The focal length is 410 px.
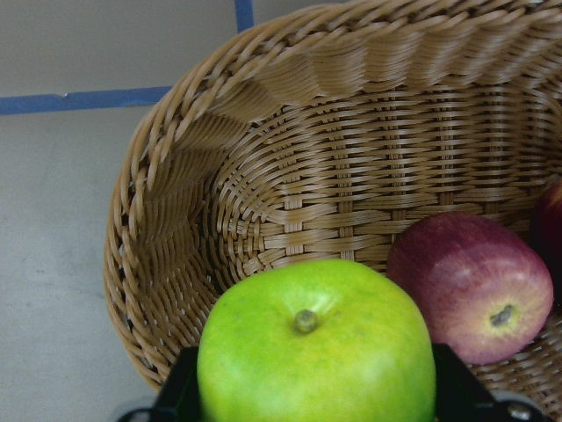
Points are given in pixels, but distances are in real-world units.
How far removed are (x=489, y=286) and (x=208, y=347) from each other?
5.62 inches

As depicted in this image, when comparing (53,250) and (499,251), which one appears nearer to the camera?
(499,251)

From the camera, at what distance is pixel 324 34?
175 millimetres

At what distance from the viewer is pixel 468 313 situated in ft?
0.67

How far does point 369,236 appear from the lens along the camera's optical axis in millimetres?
261

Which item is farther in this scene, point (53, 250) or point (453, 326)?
point (53, 250)

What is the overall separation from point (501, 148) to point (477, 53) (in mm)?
70

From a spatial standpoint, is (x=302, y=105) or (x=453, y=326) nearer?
(x=453, y=326)

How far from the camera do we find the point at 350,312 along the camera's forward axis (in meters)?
0.13

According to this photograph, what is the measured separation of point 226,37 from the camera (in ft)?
0.77

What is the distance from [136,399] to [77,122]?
18.2cm

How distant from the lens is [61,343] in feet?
0.89

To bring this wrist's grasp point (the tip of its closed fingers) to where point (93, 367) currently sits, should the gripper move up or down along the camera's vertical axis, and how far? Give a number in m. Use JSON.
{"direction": "down", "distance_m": 0.049}

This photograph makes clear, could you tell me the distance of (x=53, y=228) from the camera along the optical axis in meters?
0.25

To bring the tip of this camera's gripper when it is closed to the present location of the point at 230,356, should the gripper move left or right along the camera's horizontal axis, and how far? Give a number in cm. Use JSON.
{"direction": "left", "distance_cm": 2.7}

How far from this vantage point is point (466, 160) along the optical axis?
25.6 centimetres

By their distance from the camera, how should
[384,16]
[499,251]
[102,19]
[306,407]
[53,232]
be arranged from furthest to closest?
[53,232]
[102,19]
[499,251]
[384,16]
[306,407]

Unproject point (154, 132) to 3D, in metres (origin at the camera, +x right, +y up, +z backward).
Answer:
(-0.055, 0.034, -0.176)

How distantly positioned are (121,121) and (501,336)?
24.1 cm

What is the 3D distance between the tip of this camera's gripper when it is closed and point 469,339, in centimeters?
9.7

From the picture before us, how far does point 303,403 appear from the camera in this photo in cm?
11.0

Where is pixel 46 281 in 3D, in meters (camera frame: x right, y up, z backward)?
(-0.152, -0.045, -0.261)

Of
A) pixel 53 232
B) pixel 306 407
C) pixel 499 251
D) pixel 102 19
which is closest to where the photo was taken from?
pixel 306 407

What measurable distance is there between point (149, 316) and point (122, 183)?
0.07 meters

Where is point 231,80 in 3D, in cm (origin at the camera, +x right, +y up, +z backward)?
(-2.2, 5.6, -17.6)

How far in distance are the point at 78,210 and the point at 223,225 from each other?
90mm

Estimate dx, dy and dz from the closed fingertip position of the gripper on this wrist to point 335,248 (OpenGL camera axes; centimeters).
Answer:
(2.1, 3.4, -10.0)
